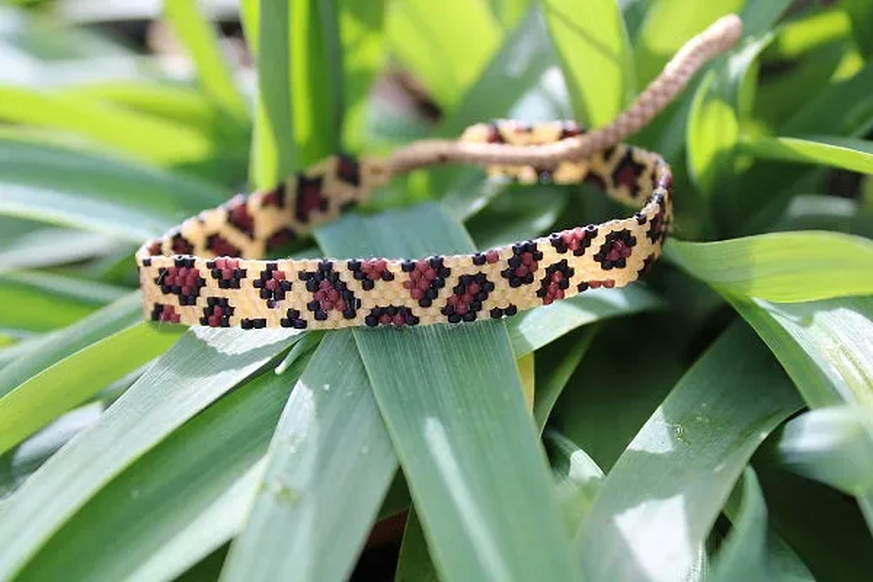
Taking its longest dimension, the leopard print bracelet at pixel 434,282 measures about 63 millimeters.
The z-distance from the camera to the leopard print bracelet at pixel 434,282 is 162 millimeters.
